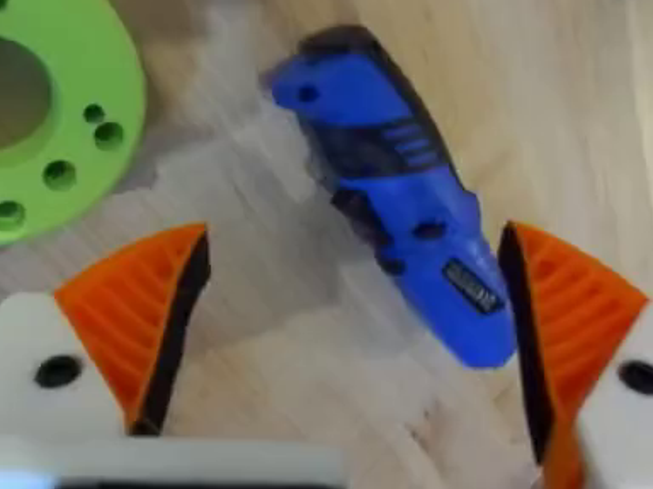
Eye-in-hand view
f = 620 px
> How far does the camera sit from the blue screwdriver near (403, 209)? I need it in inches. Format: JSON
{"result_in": 10}
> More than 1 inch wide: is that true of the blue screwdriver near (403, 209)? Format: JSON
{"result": true}
